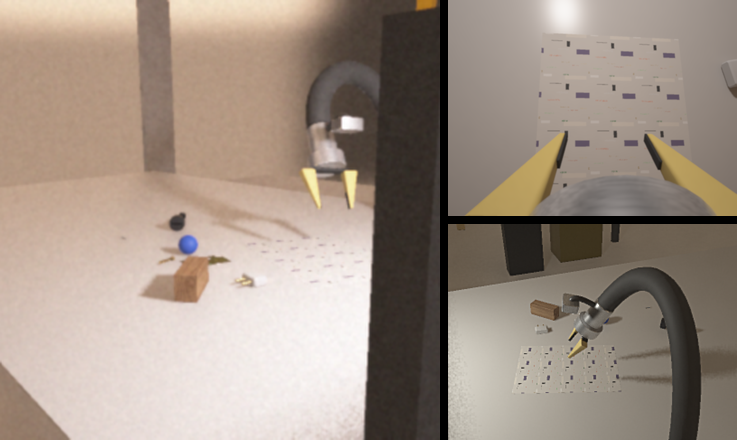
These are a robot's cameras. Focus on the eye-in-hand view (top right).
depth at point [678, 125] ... 0.247 meters
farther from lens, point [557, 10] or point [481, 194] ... point [557, 10]
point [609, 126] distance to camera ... 0.238 meters
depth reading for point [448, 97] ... 0.227 meters
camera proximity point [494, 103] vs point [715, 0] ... point [494, 103]
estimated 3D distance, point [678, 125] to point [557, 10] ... 0.249 meters
